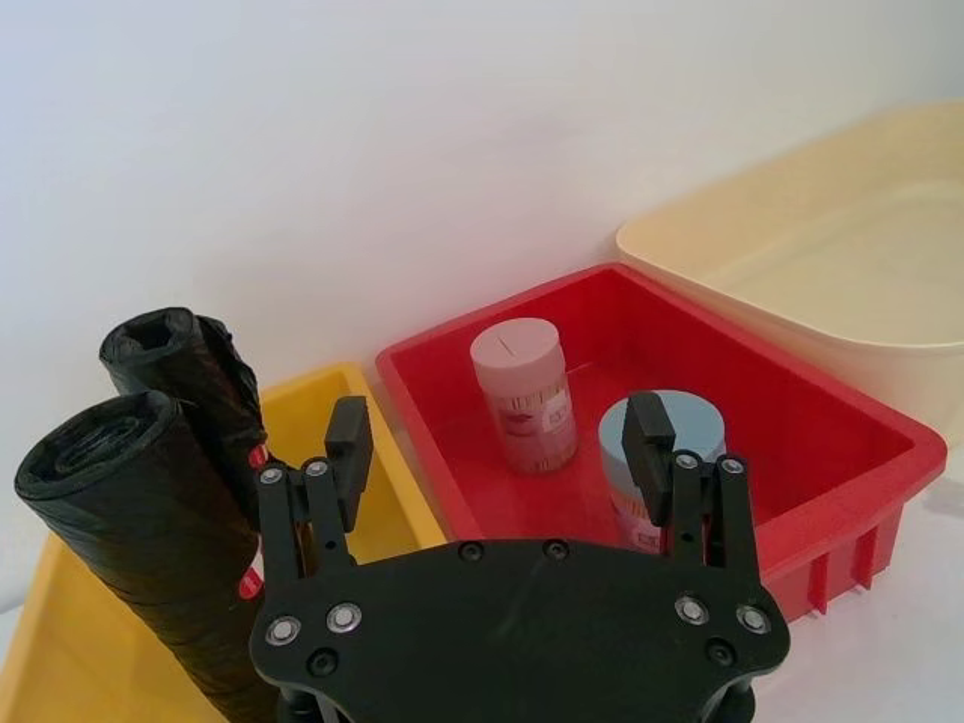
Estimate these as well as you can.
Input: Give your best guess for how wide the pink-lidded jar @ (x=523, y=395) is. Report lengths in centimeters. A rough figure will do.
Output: 5
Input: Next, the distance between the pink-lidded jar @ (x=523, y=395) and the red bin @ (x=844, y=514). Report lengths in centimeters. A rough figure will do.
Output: 16
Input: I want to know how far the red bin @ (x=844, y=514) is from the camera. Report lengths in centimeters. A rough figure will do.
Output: 21
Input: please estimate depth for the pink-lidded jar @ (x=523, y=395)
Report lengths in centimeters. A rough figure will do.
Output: 32
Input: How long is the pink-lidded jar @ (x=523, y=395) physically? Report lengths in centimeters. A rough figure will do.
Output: 9
